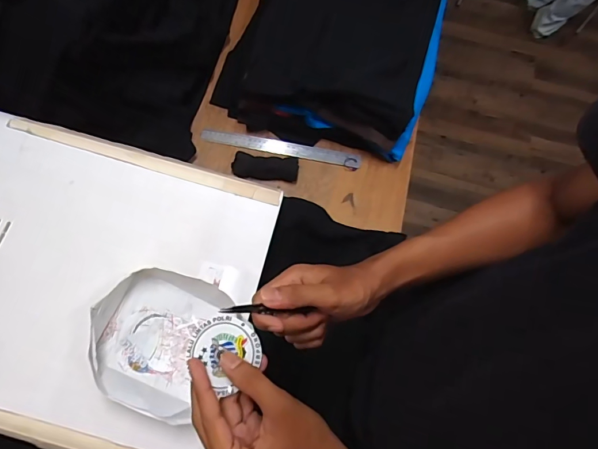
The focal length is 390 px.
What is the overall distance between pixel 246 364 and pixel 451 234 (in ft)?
0.83

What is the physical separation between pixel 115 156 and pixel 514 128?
1793 millimetres

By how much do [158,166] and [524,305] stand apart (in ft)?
1.64

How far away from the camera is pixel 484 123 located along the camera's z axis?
5.954 feet

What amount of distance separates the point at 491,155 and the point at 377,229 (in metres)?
1.25

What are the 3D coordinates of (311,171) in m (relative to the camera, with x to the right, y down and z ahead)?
(0.023, -0.107, 0.785)

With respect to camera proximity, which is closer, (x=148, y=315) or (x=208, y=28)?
(x=148, y=315)

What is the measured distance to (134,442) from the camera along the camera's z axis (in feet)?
1.57

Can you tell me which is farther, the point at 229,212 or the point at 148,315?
the point at 229,212

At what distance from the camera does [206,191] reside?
1.880ft

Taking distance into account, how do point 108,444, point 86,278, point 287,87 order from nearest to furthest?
point 108,444 < point 86,278 < point 287,87

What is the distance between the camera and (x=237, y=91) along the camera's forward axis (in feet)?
2.48

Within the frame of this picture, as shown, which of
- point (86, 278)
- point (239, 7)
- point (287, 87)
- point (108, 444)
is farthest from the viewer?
point (239, 7)

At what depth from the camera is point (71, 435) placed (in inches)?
18.59

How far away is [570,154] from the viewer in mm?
1809

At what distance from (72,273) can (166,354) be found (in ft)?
0.57

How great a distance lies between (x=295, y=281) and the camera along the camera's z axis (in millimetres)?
383

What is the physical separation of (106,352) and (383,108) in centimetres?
58.8

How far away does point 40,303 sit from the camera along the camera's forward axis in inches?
20.01

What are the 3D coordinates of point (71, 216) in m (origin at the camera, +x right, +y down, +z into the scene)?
(-0.323, -0.012, 0.538)

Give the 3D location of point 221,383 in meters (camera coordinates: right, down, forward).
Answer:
(-0.066, 0.134, 0.336)

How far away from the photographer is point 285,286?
36.8 centimetres

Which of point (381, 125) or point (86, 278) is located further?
point (381, 125)
